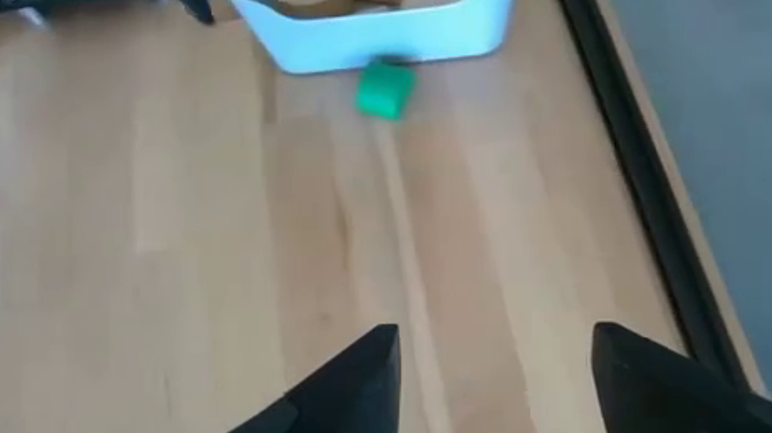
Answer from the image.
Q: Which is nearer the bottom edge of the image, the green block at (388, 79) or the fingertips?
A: The fingertips.
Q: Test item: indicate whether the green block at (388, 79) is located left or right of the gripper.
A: Left.
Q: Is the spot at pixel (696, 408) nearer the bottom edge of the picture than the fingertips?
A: Yes.
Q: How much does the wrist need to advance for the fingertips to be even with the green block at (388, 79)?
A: About 313 millimeters.
